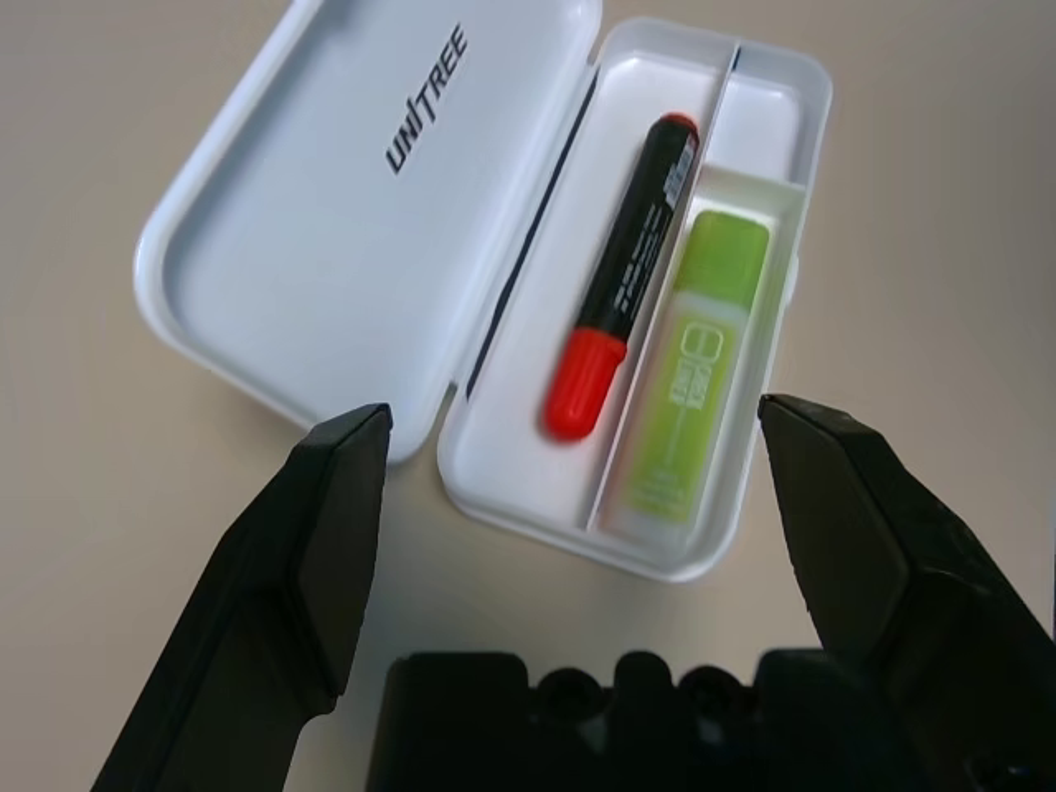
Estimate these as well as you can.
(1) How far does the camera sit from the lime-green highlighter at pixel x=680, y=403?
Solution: 19.0 centimetres
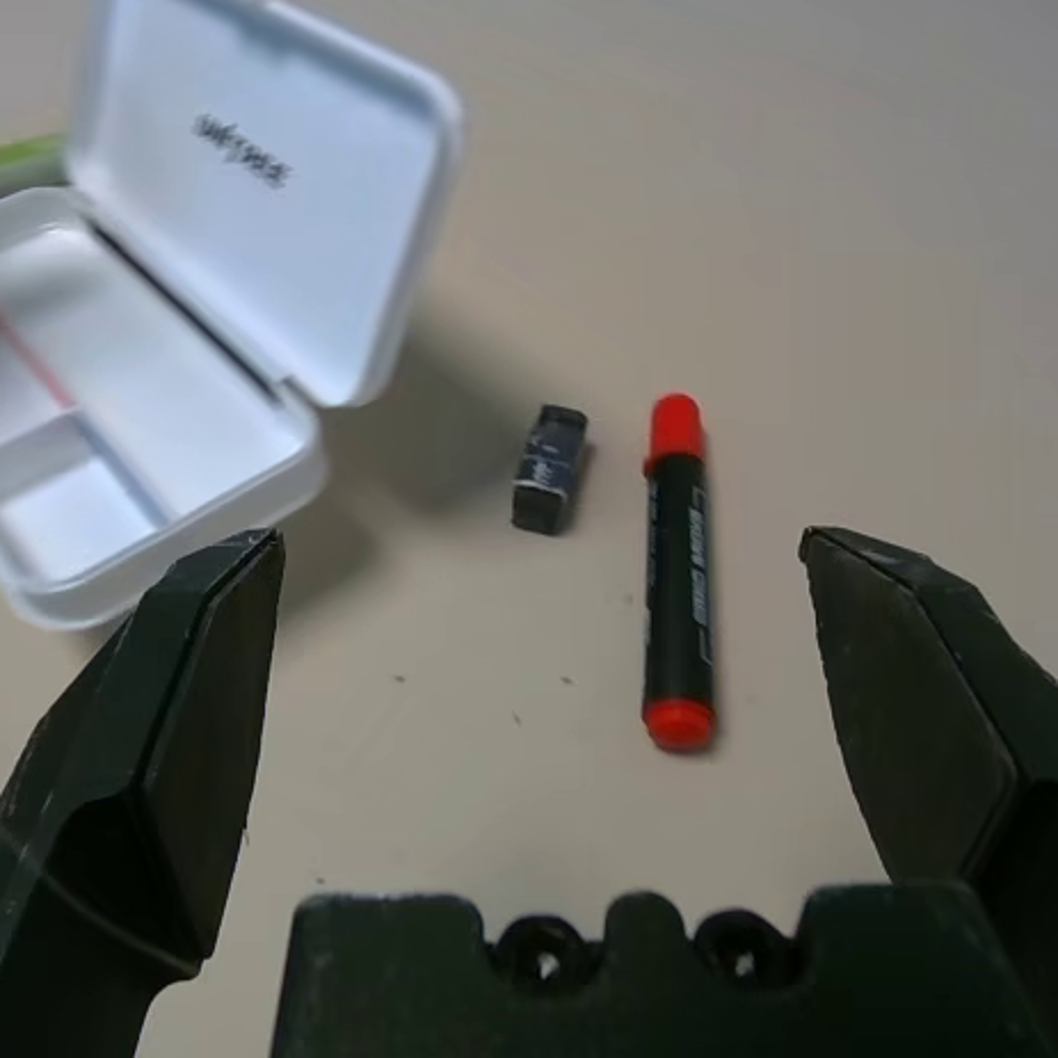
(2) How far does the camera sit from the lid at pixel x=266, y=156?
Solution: 25.7 centimetres
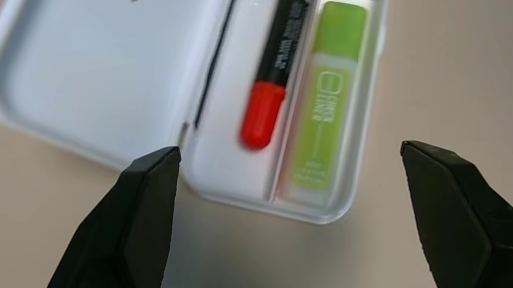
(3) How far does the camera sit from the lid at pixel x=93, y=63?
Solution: 15.7 centimetres
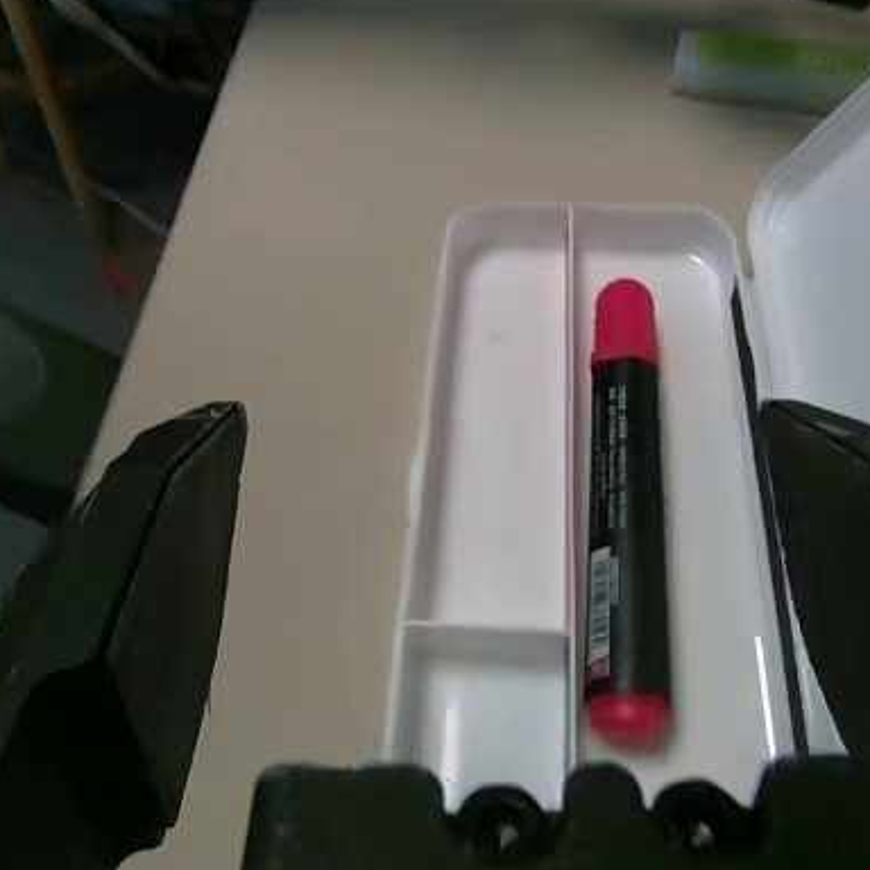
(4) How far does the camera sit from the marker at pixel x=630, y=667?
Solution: 18.3 centimetres
